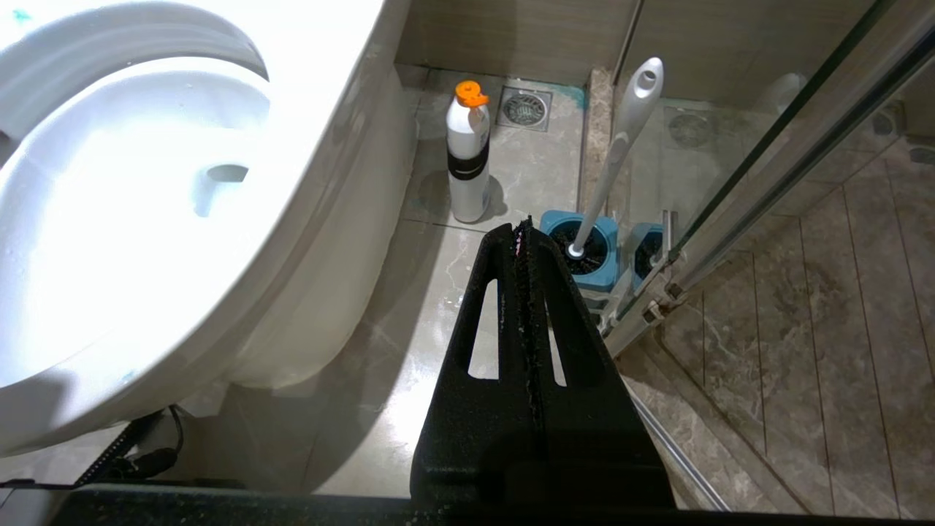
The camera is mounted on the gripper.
the cleaner compared to the toilet brush, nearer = The toilet brush.
gripper opening for the cleaner = 5.8 cm.
